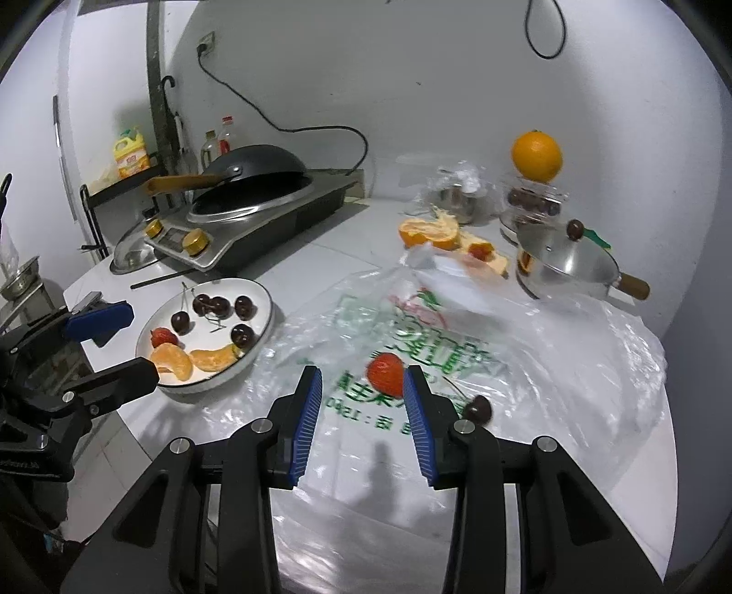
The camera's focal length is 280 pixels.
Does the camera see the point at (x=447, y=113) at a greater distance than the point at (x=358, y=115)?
no

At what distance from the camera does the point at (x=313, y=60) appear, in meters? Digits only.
0.53

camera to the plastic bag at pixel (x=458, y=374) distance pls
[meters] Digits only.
0.25

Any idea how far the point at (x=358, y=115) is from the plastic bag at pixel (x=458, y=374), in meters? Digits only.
0.63

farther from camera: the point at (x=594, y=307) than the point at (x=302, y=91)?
no

